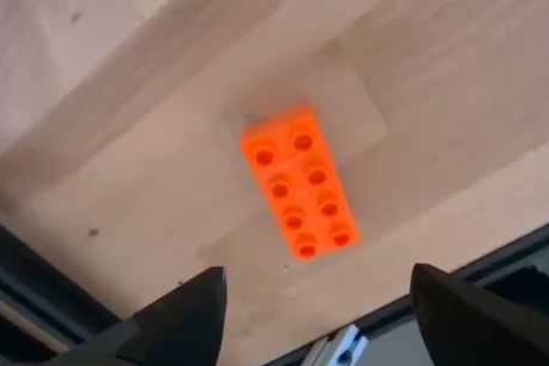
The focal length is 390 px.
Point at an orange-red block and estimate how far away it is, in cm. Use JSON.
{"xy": [300, 183], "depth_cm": 16.5}
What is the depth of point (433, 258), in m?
0.217
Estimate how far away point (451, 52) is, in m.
0.159
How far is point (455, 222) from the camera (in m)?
0.204
